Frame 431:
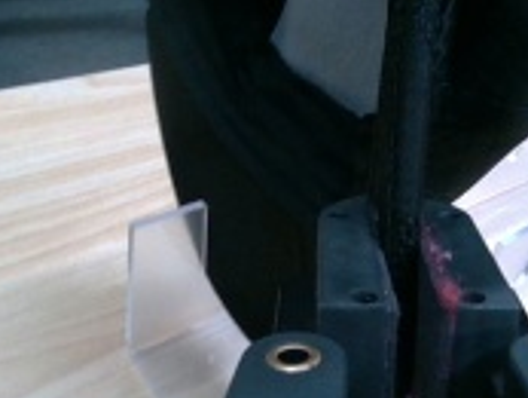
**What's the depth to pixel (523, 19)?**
around 8.5 cm

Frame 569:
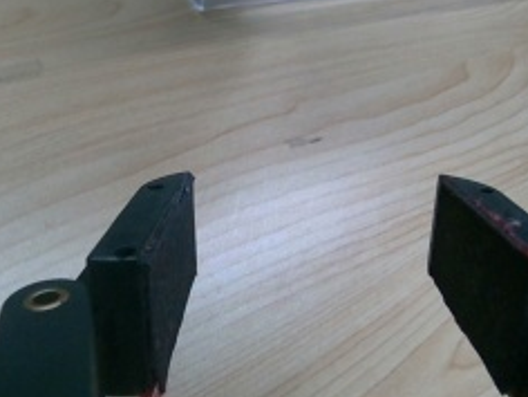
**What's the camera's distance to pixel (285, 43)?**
around 26.1 cm

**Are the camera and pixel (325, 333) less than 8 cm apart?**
no

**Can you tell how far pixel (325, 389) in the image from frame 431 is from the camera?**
around 6.6 cm

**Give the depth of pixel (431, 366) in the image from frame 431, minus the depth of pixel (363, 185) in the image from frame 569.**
-13.3 cm

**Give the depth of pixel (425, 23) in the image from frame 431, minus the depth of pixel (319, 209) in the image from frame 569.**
-11.6 cm

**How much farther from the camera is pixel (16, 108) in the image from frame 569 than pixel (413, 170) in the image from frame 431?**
9.6 cm

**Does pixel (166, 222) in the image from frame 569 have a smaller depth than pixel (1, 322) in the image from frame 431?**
yes

